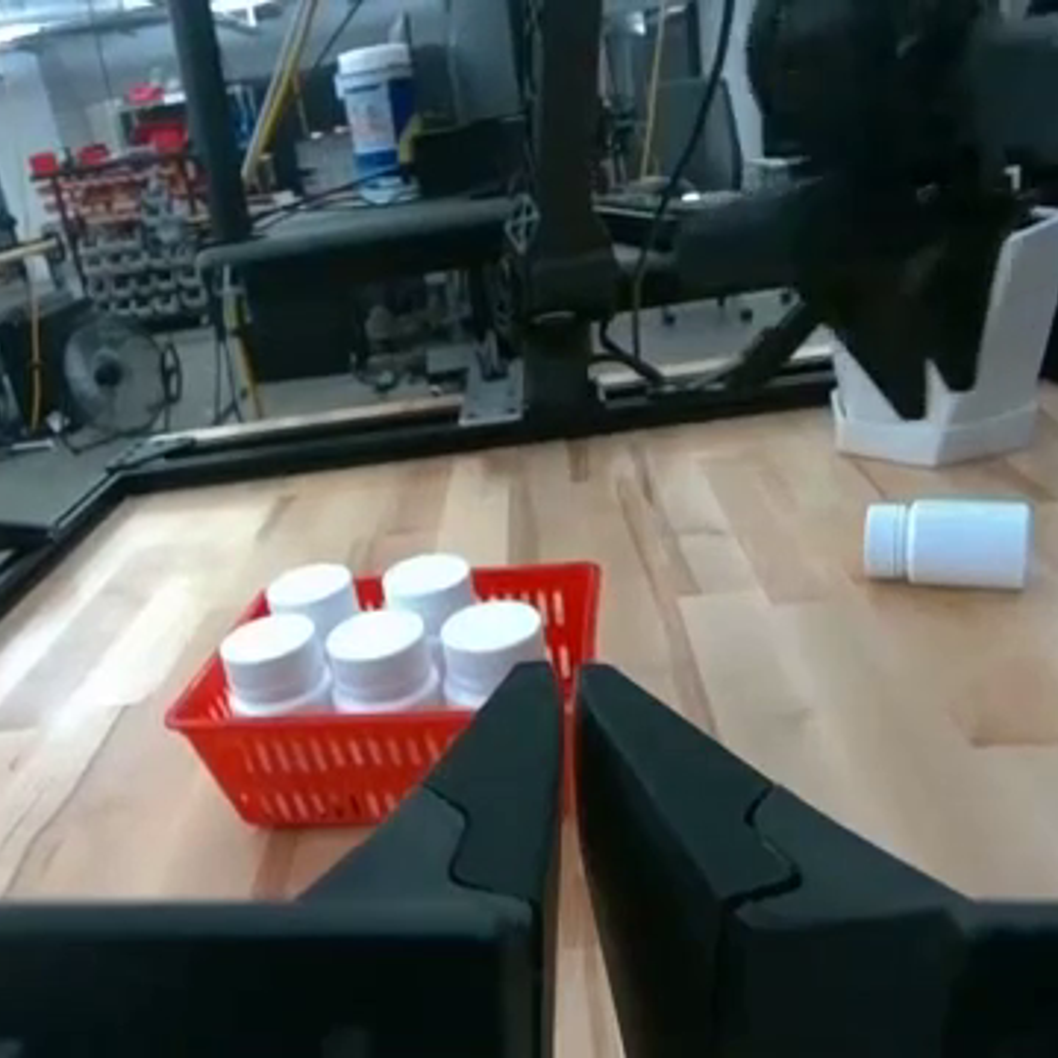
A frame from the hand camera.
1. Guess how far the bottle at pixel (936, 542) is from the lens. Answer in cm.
approximately 42.7cm
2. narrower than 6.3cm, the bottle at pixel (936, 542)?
yes
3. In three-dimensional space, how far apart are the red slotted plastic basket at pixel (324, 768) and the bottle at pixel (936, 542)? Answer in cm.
approximately 28.7cm
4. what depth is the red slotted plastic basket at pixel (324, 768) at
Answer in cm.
approximately 33.3cm
